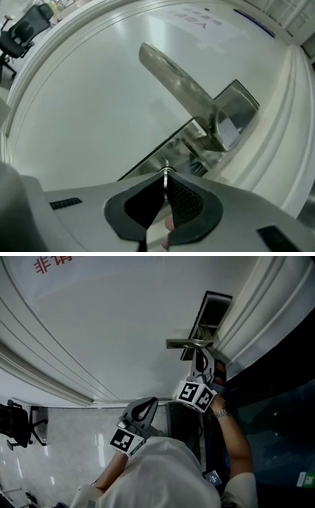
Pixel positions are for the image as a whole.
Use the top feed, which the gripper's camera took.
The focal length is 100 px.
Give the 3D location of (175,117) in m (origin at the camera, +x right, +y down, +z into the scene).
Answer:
(0.025, -0.012, 0.132)

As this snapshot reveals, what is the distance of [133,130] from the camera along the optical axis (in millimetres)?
135

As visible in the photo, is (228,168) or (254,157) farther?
(228,168)

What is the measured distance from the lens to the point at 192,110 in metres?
0.074

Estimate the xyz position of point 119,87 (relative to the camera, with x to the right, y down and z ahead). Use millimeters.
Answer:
(-67, -66, 155)

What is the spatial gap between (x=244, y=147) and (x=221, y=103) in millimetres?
75

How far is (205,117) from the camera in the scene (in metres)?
0.066

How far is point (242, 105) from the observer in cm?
11.8

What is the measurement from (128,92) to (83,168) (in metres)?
0.146

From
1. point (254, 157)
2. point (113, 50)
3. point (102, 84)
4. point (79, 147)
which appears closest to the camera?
point (254, 157)

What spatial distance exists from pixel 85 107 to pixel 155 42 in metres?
0.200

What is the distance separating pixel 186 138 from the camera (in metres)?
0.118

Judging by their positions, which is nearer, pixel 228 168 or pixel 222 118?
pixel 222 118

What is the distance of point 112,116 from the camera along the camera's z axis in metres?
0.144

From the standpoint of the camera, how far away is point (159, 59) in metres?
0.075

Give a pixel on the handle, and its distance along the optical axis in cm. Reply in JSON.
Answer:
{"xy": [178, 84], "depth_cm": 7.3}

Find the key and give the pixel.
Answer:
(166, 177)

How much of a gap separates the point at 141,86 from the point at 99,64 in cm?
13.1

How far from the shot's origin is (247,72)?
0.134 m
